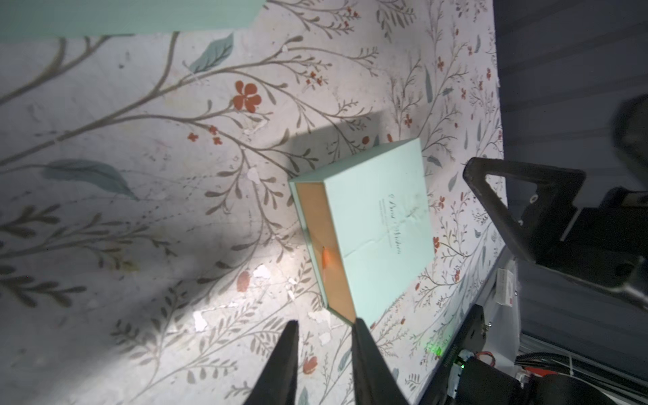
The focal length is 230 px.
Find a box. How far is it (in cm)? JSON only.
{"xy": [361, 200], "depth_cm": 12.7}
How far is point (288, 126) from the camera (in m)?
0.14
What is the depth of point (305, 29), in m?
0.14
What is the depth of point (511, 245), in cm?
16.0
